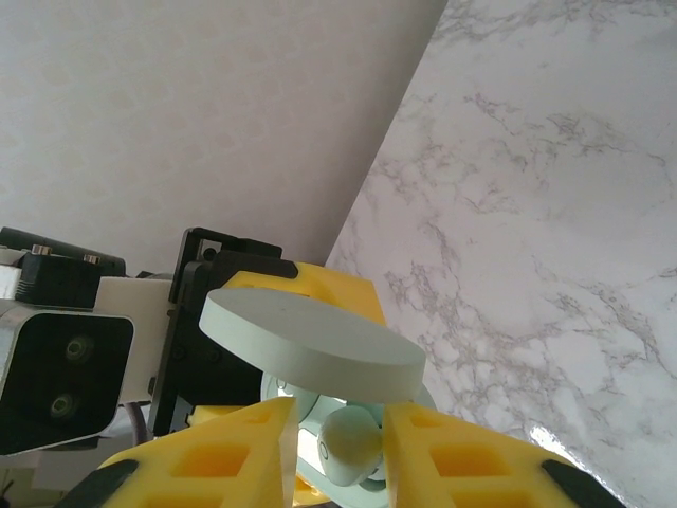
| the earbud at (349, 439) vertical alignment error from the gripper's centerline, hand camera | down: 0.2 inches |
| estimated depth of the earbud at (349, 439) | 3.7 inches |
